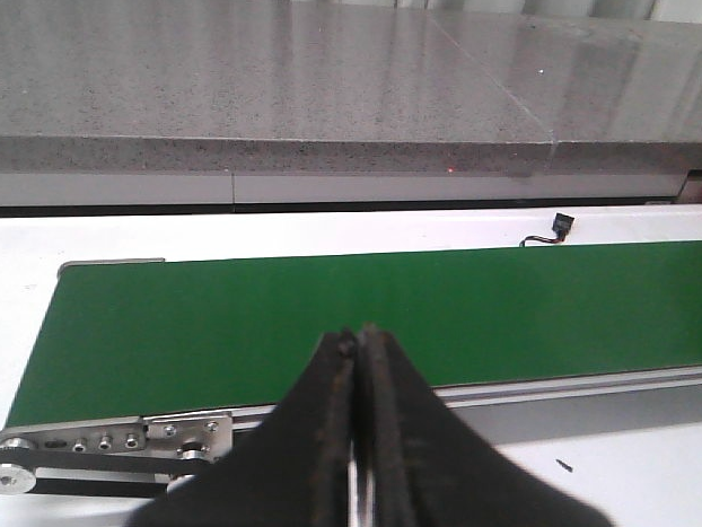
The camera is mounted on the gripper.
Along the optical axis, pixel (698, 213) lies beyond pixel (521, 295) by 279 mm.
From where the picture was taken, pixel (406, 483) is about 66 mm away.
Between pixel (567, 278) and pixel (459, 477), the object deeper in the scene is pixel (567, 278).
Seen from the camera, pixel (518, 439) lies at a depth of 432 mm.
